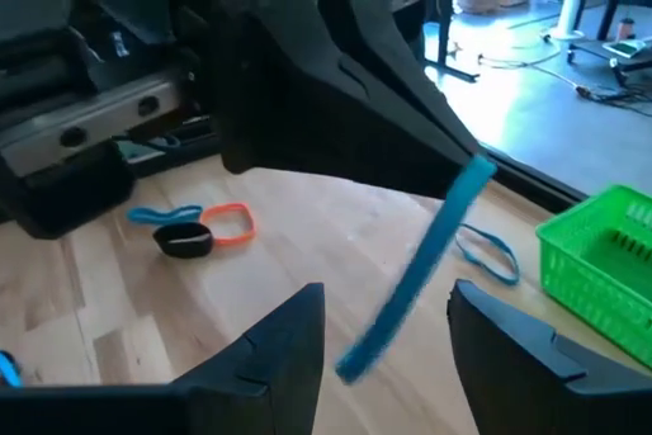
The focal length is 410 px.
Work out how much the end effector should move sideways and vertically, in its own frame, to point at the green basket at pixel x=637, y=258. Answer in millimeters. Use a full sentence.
To center the green basket at pixel x=637, y=258 on the tool axis, the gripper moves 228 mm to the right and 89 mm down.

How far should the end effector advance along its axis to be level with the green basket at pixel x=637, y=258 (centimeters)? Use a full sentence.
The remaining forward travel before the fingers are even with the green basket at pixel x=637, y=258 is 21.8 cm.

